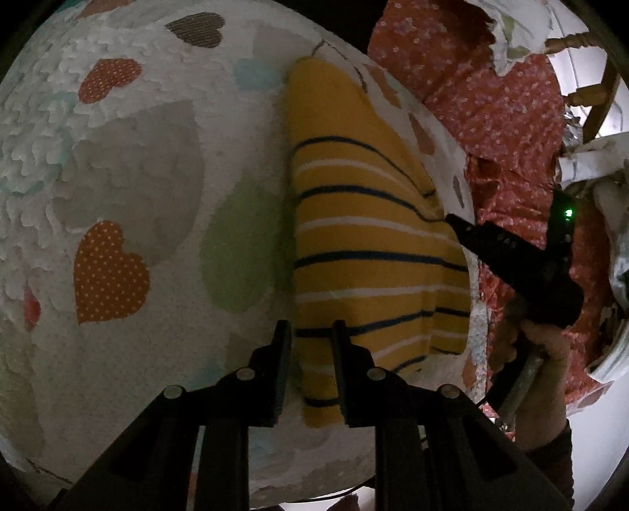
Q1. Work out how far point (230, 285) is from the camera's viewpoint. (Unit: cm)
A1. 15.6 cm

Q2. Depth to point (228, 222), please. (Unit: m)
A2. 0.161 m

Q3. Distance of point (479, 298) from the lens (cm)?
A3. 48.0 cm

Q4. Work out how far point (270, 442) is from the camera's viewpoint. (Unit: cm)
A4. 15.2 cm

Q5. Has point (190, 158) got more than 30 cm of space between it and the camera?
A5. Nope

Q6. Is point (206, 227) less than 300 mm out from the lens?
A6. Yep

